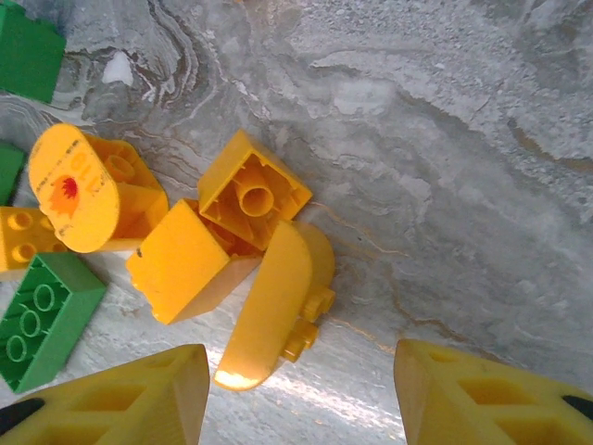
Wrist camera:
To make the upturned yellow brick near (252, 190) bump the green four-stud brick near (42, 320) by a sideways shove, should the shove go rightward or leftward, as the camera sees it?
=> Leftward
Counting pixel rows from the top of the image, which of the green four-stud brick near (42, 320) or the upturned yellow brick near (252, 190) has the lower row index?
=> The upturned yellow brick
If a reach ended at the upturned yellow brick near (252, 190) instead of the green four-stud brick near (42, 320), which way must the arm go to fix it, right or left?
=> Left
